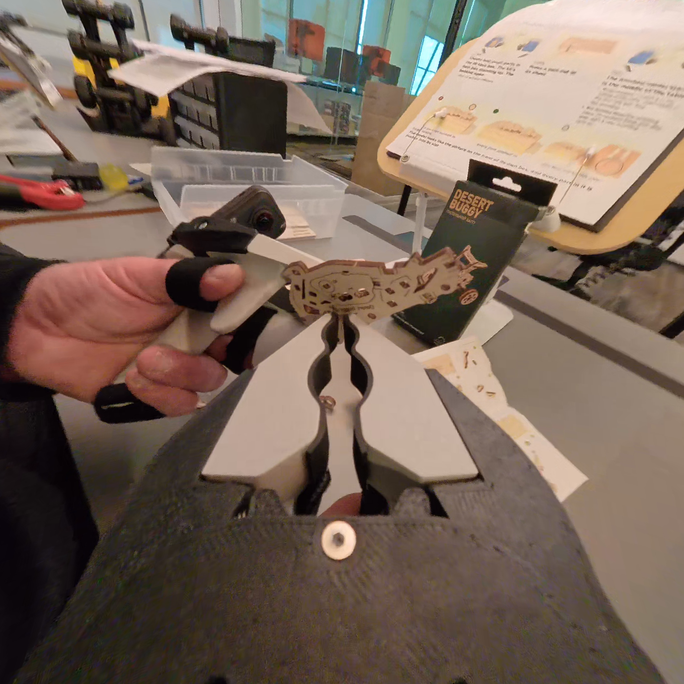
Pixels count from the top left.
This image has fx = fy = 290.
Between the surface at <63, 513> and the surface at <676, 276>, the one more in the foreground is the surface at <63, 513>.
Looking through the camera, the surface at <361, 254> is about 0.561 m away.
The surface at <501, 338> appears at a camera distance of 0.422 m.
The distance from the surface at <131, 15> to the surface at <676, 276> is 4.604 m.
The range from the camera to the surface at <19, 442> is 0.215 m.
